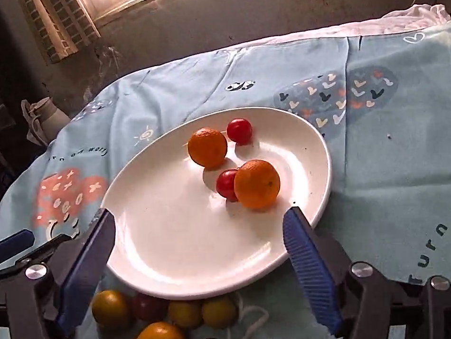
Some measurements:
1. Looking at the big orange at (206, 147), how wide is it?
4.7 centimetres
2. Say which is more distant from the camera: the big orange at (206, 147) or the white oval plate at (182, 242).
the big orange
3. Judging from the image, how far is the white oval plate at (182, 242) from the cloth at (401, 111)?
27.6 centimetres
